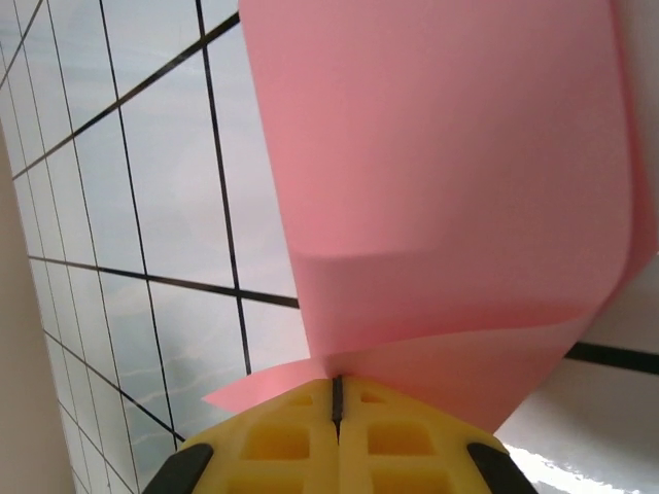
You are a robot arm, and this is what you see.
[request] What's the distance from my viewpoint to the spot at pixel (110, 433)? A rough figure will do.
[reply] 15 inches
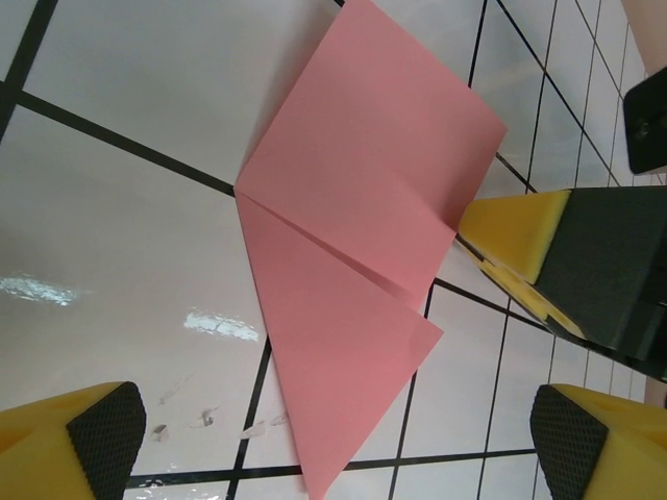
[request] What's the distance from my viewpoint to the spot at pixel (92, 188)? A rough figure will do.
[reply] 5 inches
